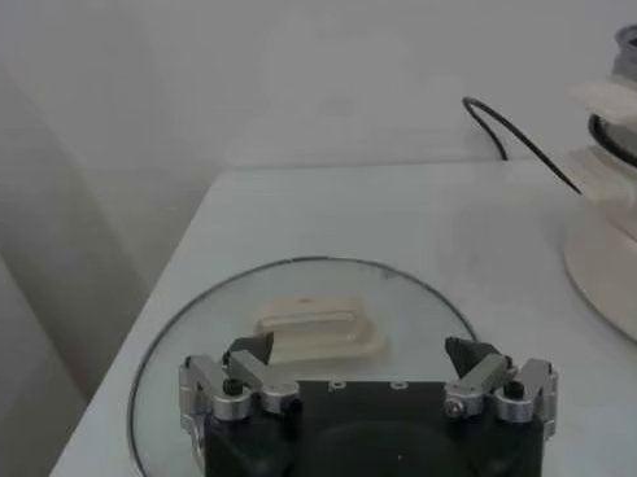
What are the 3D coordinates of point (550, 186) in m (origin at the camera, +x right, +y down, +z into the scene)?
(0.326, -0.074, 0.582)

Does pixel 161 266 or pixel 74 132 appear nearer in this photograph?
pixel 74 132

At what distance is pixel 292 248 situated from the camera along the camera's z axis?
49.0cm

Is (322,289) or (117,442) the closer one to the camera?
(117,442)

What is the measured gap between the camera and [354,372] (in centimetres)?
33.4

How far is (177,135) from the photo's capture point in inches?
25.28

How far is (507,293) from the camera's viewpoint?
408mm

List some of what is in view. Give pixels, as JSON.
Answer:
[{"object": "glass lid", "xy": [312, 324]}]

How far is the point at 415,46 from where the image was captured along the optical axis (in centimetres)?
56.9

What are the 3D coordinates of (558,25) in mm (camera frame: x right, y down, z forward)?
(318, -283, 548)

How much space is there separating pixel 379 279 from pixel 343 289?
0.132 ft

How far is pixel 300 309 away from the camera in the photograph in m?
0.316

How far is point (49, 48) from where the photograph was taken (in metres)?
0.580

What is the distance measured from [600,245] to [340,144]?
38.7 cm

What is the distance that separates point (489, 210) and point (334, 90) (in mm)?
271

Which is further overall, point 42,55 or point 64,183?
point 64,183

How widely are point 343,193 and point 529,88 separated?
12.18 inches

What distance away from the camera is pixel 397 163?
2.169 ft
